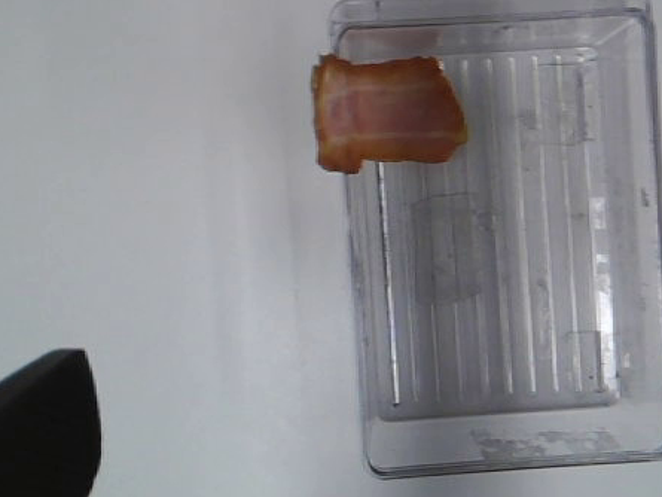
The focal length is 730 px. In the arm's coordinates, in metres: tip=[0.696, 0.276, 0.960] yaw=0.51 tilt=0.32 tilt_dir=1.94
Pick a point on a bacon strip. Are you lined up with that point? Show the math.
Bacon strip: at (393, 110)
Spot straight below the gripper: (360, 247)
Offset right in the image ~ 0.014 m
Offset up in the image ~ 0.064 m
Image right, in the arm's axes = (cos(yaw), sin(yaw)) = (cos(0.51), sin(0.51)) = (0.873, 0.488)
Image up, in the arm's axes = (-sin(yaw), cos(yaw)) = (-0.488, 0.873)
Move = offset right * image right + offset up * image up = 0.014 * (0.873, 0.488) + 0.064 * (-0.488, 0.873) = (-0.019, 0.063) m
New position = tip + move = (0.696, 0.276) + (-0.019, 0.063) = (0.677, 0.339) m
Length of the move = sqrt((-0.019)**2 + 0.063**2) = 0.066 m
Lined up (within 0.02 m)? 0.066 >= 0.02, so no
